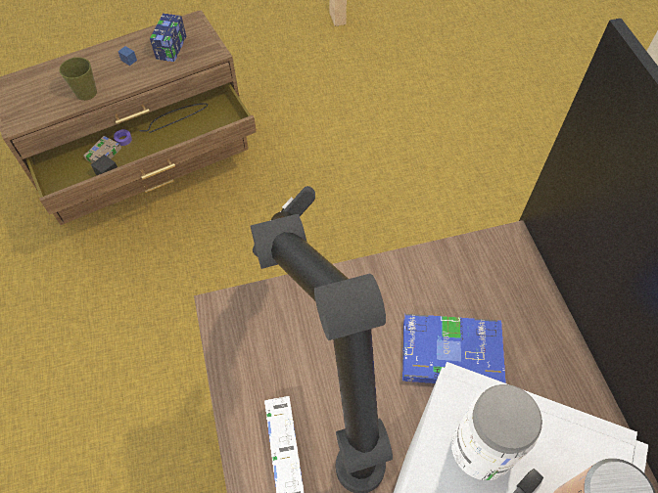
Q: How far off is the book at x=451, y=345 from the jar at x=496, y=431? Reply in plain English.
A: roughly 63.6 centimeters
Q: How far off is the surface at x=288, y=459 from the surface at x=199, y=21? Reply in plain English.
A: roughly 151.7 centimeters
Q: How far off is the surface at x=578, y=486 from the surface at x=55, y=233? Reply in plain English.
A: roughly 197.7 centimeters
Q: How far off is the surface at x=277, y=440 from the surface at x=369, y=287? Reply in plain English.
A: roughly 48.6 centimeters
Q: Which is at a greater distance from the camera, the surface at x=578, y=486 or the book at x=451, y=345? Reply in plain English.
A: I'd go with the book at x=451, y=345.
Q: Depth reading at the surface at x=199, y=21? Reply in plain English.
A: 206.9 centimeters from the camera.
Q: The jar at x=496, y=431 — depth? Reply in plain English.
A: It's roughly 59.8 centimeters from the lens.
